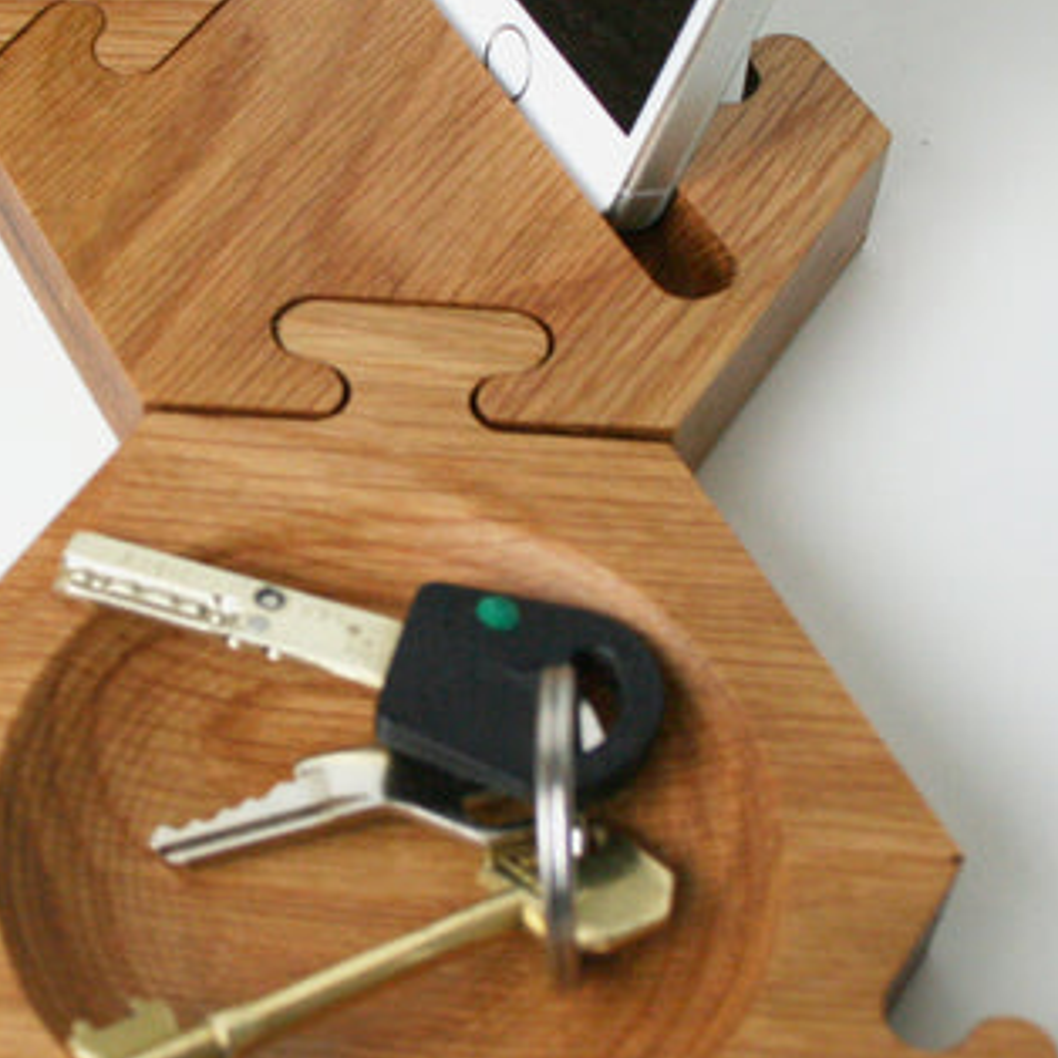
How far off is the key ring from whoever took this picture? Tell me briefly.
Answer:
Close to 386 millimeters.
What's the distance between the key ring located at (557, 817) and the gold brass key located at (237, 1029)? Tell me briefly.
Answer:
I'd say 41 millimeters.
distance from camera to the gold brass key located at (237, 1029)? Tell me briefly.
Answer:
Somewhere near 382 millimeters.
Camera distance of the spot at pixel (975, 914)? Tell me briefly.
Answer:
Around 418 millimeters.
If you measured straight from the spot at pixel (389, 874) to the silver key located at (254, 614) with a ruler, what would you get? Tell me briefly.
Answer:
Looks like 36 millimeters.
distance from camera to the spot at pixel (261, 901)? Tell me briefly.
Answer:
407 millimeters.
